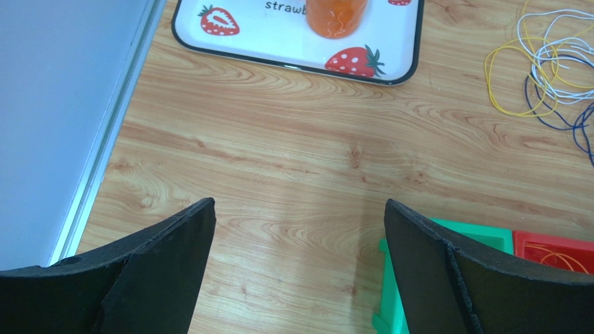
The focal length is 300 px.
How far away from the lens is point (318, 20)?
0.413m

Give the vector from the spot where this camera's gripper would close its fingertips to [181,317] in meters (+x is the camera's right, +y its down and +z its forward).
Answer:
(-0.042, 0.034, -0.042)

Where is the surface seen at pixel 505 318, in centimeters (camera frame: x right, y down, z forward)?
(4.2, 3.1, 6.2)

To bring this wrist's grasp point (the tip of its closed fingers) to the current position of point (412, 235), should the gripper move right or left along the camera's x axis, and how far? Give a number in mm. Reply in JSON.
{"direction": "right", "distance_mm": 42}

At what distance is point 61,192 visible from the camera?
15.08 inches

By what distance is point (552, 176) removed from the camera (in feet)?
1.350

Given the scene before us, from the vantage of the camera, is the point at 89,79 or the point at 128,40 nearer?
the point at 89,79

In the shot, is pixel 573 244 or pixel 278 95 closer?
pixel 573 244

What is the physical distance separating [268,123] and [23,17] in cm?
27.9

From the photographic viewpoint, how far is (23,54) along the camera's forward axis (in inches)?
12.29

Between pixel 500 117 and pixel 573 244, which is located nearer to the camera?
pixel 573 244

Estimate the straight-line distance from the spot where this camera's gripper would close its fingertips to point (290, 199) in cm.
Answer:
24.9

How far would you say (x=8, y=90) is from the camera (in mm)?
304

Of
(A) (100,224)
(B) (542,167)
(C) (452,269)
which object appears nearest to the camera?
(C) (452,269)

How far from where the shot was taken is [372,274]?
38.0 centimetres

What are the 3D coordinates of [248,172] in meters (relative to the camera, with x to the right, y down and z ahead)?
(-0.070, 0.003, 0.403)

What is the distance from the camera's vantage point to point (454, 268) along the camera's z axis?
8.2 cm

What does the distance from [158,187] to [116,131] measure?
0.101 m

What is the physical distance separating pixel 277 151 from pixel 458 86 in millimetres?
281

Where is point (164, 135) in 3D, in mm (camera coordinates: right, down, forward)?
(-186, -47, 411)

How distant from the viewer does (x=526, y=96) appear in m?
0.432

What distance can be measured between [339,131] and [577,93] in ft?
1.168

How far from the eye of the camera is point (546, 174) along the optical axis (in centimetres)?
41.2

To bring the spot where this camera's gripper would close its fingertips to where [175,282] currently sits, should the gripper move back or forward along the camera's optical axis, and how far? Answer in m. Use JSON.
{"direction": "back", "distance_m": 0.047}

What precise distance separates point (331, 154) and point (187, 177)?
19.4 centimetres

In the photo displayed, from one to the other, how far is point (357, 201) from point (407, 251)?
0.282 meters

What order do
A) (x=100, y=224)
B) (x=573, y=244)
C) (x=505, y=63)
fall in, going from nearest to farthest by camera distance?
(x=573, y=244)
(x=100, y=224)
(x=505, y=63)
